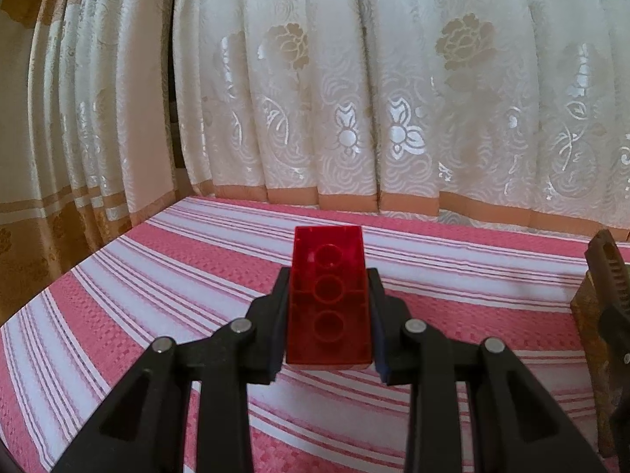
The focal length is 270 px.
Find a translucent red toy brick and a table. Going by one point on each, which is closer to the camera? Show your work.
Translucent red toy brick: at (328, 294), depth: about 10.2 cm
Table: at (161, 281), depth: about 25.6 cm
Depths: 10.2 < 25.6
Closer to the camera: translucent red toy brick
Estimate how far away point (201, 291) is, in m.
0.248
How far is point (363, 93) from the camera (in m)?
0.323
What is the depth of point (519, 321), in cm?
18.5
